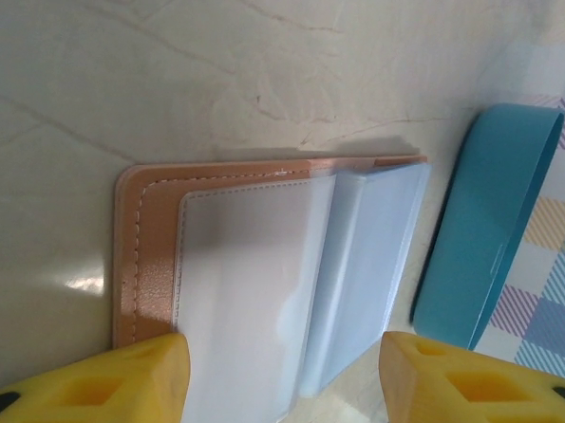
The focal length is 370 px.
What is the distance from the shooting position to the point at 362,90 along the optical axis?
0.13 meters

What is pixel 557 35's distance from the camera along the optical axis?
1.285ft

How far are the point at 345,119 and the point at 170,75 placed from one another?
69 mm

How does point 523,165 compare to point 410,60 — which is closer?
point 410,60

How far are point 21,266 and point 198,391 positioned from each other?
0.208 feet

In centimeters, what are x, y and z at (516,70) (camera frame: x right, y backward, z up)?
(18.6, -29.6, 11.3)

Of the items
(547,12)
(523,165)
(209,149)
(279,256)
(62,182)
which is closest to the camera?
(62,182)

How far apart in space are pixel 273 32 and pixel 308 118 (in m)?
0.03

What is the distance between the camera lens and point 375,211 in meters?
0.14

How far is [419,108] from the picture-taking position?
0.565 feet

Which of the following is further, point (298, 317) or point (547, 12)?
point (547, 12)

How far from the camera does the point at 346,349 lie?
16.5 centimetres

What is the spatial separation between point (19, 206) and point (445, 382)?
0.08 metres

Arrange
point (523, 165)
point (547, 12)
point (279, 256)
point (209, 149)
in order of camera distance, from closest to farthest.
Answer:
1. point (209, 149)
2. point (279, 256)
3. point (523, 165)
4. point (547, 12)

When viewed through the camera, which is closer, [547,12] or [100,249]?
[100,249]

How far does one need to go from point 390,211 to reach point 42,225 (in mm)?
126

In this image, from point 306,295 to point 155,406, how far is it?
7.1 centimetres

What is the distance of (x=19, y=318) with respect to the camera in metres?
0.07

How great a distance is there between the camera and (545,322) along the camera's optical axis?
67.3 centimetres

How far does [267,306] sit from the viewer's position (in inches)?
4.65

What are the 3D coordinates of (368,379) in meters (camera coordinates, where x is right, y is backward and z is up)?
(0.059, -0.253, -0.115)

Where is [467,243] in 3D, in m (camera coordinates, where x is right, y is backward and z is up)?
(0.121, -0.243, -0.021)

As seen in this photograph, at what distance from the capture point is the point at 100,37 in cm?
6.2
